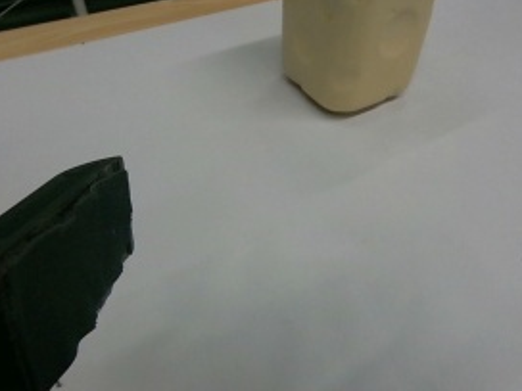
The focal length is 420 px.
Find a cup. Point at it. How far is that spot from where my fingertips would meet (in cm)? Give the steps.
Where the fingertips would meet: at (327, 188), depth ≈ 11.4 cm
Cup: at (357, 0), depth ≈ 23.8 cm
Ahead = object depth - fingertip depth = 23.8 - 11.4 = 12.4 cm
Right of the fingertips ≈ 2.8 cm
Down from the fingertips ≈ -10.0 cm
Distance = sqrt(ahead^2 + right^2 + down^2) = sqrt(12.4^2 + 2.8^2 + (-10.0)^2) = 16.2 cm
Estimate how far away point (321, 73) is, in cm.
28.2
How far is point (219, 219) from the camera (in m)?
0.23
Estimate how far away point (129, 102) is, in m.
0.30
